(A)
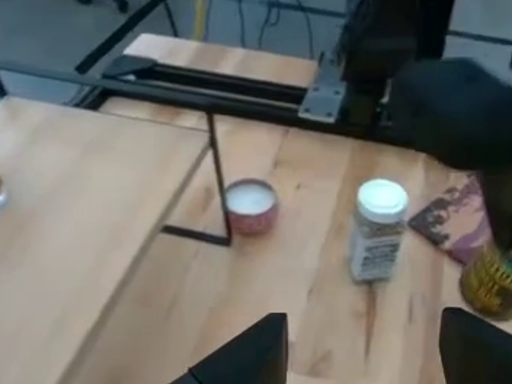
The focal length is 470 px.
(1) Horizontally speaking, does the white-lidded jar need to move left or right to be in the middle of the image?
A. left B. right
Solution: A
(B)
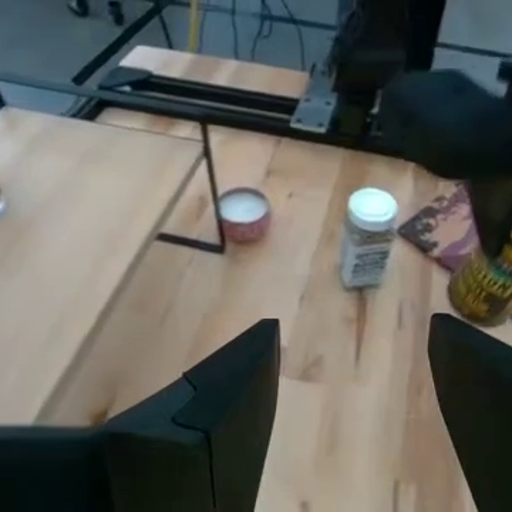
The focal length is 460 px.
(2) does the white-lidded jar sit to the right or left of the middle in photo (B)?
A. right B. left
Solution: A
